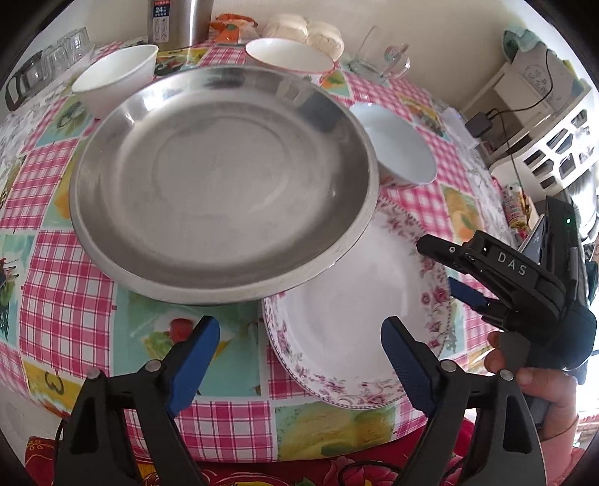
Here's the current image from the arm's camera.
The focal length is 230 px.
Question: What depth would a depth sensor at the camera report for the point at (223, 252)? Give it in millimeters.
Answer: 138

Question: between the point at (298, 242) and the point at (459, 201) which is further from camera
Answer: point at (459, 201)

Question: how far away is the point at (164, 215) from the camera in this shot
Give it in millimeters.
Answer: 137

